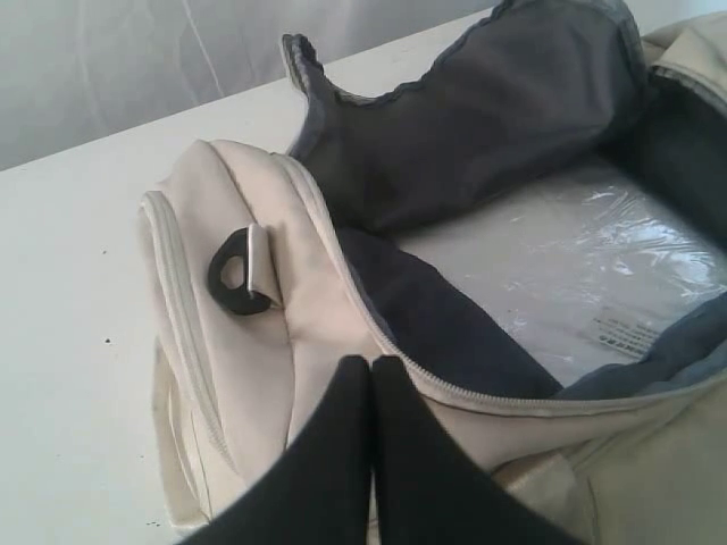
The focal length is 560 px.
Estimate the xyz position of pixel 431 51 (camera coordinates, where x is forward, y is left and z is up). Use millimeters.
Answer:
(699, -86, 244)

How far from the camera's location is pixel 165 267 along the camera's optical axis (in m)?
0.262

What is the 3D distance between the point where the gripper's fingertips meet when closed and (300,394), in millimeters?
108

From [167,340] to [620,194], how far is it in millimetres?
363

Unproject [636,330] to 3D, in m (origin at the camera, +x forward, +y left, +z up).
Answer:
(0.376, -0.183, -0.056)

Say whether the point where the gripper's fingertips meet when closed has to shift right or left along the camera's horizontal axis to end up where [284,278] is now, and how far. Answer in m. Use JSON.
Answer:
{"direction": "left", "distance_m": 0.038}

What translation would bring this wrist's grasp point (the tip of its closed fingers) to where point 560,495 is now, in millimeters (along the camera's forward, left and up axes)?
(87, -71, -59)

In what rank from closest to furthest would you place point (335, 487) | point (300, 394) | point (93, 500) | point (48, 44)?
point (335, 487), point (300, 394), point (93, 500), point (48, 44)

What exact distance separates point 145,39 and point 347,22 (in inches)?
9.17

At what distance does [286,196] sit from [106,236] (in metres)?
0.325

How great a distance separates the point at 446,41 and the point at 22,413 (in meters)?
0.601

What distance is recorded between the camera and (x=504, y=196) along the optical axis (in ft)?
1.522

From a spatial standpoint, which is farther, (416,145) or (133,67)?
(133,67)

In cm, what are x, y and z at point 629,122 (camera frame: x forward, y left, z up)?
(42.4, -20.1, 9.4)

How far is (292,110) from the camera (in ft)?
2.122

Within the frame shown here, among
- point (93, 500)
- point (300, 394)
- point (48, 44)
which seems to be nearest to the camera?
point (300, 394)

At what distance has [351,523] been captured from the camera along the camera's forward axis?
0.062m

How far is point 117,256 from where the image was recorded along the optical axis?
0.518 meters

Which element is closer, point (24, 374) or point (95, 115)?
point (24, 374)

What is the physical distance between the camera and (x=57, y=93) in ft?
1.969

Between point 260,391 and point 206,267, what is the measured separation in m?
0.071

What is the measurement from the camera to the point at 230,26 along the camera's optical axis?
24.68 inches

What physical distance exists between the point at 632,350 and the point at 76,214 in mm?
506

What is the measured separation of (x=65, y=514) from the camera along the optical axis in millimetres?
370

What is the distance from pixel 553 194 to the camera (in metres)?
0.457

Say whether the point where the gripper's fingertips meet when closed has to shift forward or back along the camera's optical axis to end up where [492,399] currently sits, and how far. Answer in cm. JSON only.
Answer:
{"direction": "forward", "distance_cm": 8.3}

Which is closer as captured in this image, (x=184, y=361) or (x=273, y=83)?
(x=184, y=361)
